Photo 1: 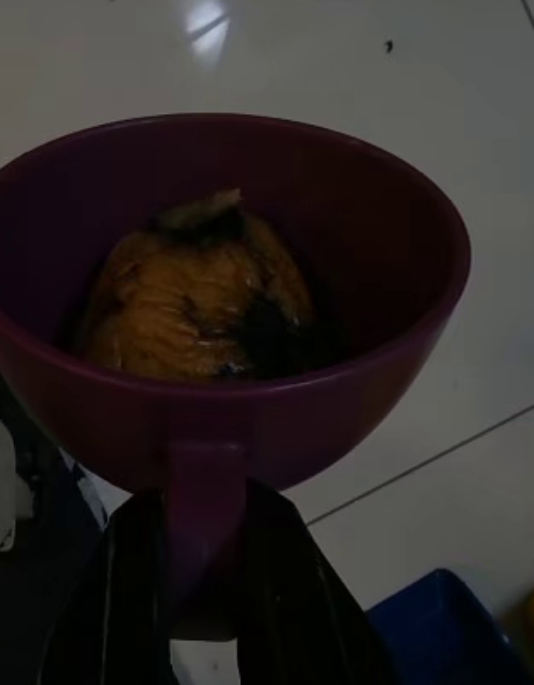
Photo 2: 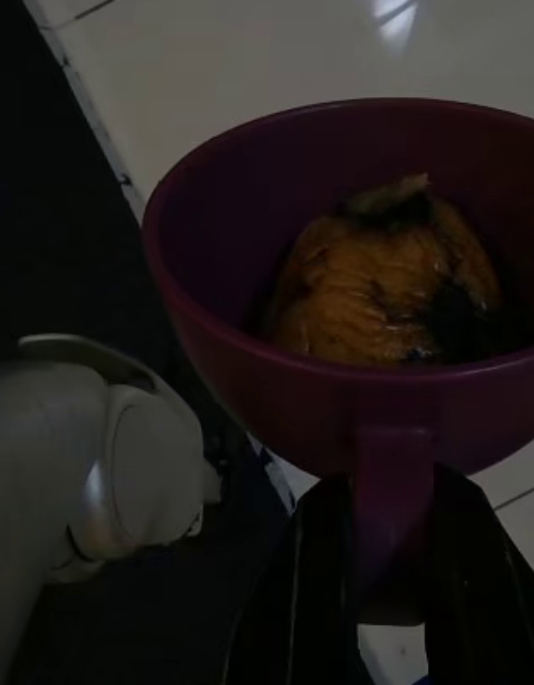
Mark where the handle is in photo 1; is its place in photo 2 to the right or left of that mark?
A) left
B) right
B
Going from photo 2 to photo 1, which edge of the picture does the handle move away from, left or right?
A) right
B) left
A
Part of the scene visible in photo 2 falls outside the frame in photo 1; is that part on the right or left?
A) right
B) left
B
